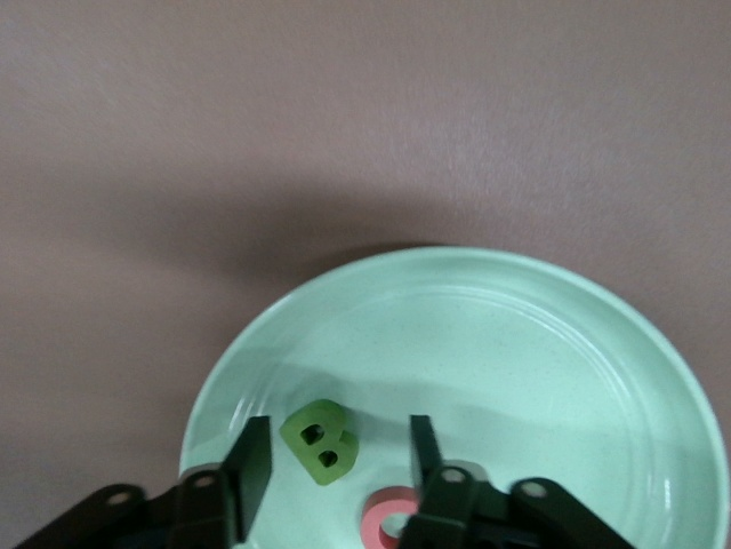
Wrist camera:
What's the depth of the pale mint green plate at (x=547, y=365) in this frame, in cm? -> 17.0 cm
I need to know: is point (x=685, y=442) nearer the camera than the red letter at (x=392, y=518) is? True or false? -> true
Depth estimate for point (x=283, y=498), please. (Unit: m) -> 0.188 m
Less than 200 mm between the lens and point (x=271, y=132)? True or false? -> true
